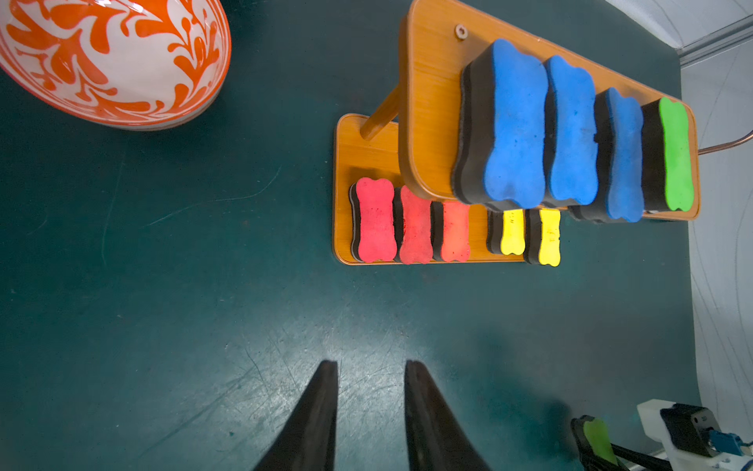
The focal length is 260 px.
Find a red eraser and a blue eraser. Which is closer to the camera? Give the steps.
Red eraser: pixel (372, 193), depth ≈ 23.6 cm
Blue eraser: pixel (571, 151), depth ≈ 13.1 cm
Comparison: 13.1 < 23.6
Closer to the camera: blue eraser
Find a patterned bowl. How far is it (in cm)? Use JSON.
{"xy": [124, 62], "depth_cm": 18.3}
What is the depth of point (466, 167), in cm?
12.0
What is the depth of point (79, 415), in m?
0.175
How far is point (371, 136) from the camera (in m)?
0.251
